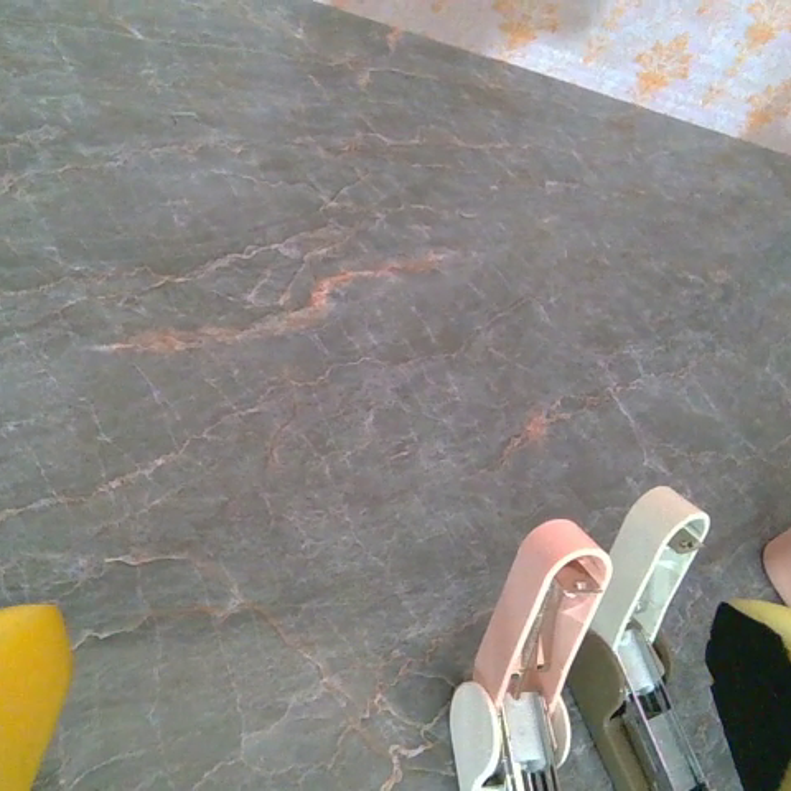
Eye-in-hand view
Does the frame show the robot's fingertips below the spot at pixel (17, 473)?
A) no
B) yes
B
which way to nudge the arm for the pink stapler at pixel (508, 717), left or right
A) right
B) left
A
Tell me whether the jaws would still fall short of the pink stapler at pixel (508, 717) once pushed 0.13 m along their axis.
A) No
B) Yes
A
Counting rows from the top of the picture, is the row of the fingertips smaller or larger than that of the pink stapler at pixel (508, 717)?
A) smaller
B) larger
A
